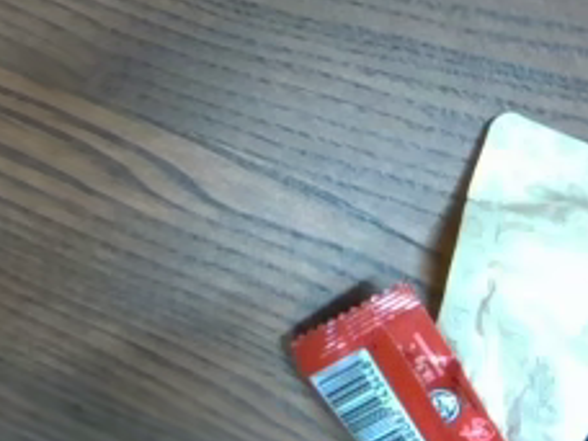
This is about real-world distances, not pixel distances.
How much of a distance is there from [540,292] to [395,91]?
0.06m

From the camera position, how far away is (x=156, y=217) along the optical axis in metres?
0.22

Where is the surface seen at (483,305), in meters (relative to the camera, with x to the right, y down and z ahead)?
(0.045, 0.021, 0.223)

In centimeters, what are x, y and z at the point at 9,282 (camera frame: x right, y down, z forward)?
(-7.5, 1.7, 21.3)

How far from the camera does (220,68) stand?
0.735 feet

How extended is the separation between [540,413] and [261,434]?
6.7cm

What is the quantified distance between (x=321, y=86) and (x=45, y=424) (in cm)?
11.6

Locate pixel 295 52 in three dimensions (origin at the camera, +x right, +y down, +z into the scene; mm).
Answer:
(0, -45, 228)

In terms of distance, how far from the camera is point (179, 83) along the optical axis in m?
0.22

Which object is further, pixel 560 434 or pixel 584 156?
pixel 584 156

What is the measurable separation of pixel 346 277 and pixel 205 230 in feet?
0.13

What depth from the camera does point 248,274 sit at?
0.737 ft

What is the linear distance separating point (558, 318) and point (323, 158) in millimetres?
68

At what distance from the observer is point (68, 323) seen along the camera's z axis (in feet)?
0.71

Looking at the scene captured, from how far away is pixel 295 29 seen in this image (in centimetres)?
22.8

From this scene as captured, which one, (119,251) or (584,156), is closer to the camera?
(119,251)

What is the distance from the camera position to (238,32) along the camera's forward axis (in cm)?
22.5

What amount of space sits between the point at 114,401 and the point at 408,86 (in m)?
0.11

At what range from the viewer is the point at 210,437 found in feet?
0.73

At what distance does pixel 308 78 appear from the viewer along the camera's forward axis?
228 mm
